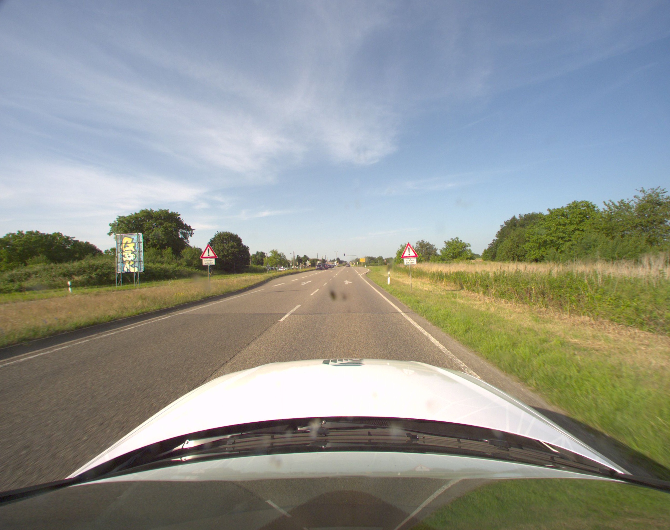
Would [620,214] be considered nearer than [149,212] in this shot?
Yes

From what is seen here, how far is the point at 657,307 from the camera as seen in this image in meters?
5.97

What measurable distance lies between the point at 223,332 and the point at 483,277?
12495 mm

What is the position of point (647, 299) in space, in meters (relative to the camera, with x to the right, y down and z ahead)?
(7.52, 0.87, 6.12)

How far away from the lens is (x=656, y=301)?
6025 mm

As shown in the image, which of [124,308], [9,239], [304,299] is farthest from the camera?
[9,239]

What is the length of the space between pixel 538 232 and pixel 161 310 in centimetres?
5787

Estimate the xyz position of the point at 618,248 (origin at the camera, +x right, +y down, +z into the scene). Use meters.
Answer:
(29.06, -1.60, 26.08)

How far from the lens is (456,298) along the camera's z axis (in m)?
10.1

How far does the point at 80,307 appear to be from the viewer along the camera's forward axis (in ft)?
23.1

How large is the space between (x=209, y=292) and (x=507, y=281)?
13.8 meters

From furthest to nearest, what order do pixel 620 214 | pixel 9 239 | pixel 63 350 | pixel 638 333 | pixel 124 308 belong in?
1. pixel 9 239
2. pixel 620 214
3. pixel 124 308
4. pixel 638 333
5. pixel 63 350

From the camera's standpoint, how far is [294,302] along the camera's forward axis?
33.3 ft

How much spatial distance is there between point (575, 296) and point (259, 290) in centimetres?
1410

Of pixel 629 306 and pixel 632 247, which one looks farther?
pixel 632 247

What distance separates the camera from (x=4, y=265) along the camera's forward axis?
4436cm

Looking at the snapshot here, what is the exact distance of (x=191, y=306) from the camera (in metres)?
9.46

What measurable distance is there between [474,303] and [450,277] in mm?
7848

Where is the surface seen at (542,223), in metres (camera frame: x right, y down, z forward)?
(38.44, -7.50, 47.41)

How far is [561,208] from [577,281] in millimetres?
49460

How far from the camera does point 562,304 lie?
814 cm

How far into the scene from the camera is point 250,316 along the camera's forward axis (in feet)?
24.3

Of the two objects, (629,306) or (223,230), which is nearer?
(629,306)
